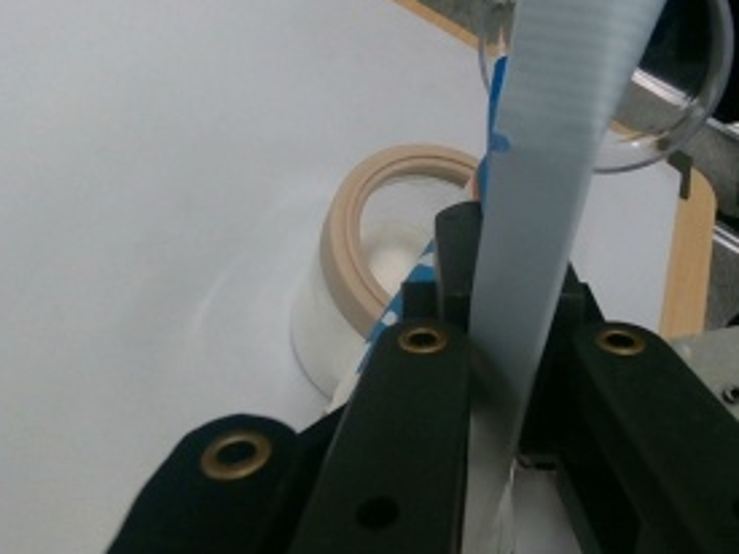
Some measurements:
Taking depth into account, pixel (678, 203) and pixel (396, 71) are 22.0 cm apart.
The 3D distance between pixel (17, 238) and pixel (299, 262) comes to 11.5 cm.
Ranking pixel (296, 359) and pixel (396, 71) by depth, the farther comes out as pixel (396, 71).
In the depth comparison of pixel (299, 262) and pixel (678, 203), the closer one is pixel (299, 262).
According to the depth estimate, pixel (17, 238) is 26.0 cm from the camera.
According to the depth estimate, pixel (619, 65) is 5.8 cm from the camera.
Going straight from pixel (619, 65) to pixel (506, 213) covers 2.1 cm.
